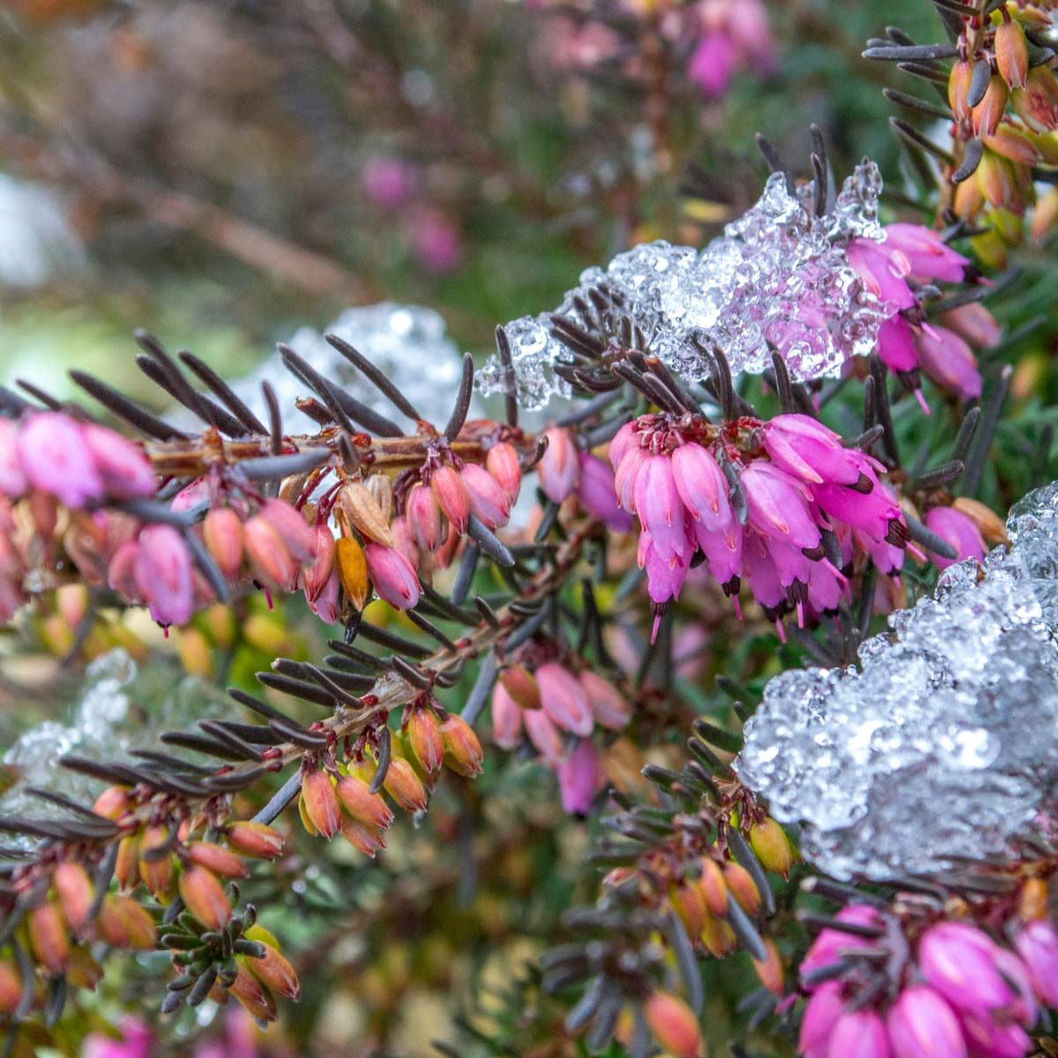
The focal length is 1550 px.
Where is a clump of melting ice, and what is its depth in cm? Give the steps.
Pixel: (731, 294)
Endpoints: (477, 374), (880, 237)
Apparent size = √((880 - 477)² + (374 - 237)²) = 426 px
Physical size ≈ 3.0 cm
Depth = focal length · physical size / apparent size = 1550 · 3.0 / 426 = 10.9 cm
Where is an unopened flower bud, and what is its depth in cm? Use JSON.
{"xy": [353, 570], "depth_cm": 10.1}
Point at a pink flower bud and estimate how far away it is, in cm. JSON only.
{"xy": [164, 575], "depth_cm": 9.1}
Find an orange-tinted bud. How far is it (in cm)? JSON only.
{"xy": [270, 555], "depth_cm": 9.3}
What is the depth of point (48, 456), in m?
0.09
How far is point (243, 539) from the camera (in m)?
0.09
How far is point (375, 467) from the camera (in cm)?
10.5
